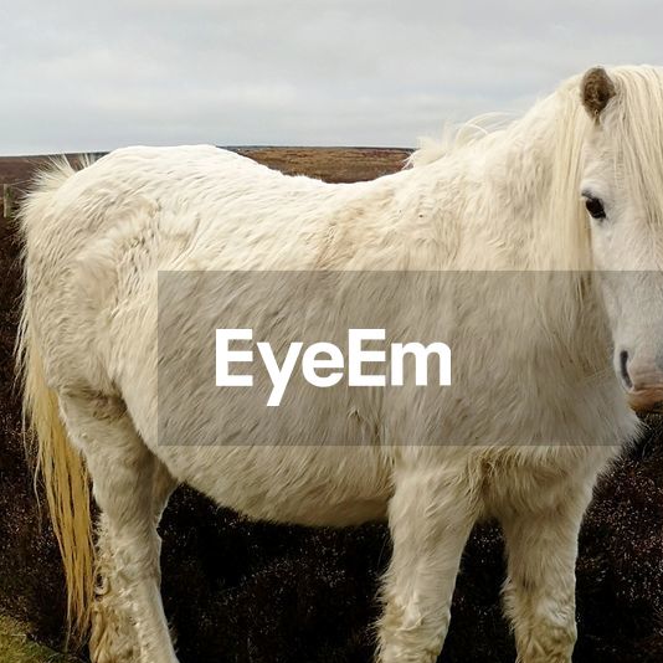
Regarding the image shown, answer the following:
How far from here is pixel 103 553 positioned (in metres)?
4.71

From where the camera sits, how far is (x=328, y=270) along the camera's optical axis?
367 cm

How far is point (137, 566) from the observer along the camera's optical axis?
4472 mm

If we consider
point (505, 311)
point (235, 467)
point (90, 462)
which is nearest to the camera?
point (505, 311)

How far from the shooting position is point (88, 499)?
197 inches

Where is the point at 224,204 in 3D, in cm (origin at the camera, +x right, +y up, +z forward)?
(-42, 50, 425)

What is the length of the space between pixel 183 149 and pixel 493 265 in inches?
81.7

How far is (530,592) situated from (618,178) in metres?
1.54

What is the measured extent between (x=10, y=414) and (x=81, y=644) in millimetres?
2949

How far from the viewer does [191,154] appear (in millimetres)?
4782

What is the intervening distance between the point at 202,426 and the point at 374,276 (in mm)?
911

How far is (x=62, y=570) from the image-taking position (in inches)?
212

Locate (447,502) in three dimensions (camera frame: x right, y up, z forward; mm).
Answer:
(366, -537, 3311)

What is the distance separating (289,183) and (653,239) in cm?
201

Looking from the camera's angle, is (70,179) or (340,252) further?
(70,179)

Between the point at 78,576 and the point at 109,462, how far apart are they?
0.71 meters

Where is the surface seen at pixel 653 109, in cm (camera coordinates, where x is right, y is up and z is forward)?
(86, 59, 280)

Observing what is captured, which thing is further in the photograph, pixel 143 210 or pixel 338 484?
pixel 143 210

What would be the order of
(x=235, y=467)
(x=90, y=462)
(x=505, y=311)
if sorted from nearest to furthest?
1. (x=505, y=311)
2. (x=235, y=467)
3. (x=90, y=462)

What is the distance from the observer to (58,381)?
4.68 m

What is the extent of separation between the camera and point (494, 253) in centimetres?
327

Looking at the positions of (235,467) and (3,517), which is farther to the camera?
(3,517)

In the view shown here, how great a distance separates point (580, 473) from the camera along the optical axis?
11.1ft
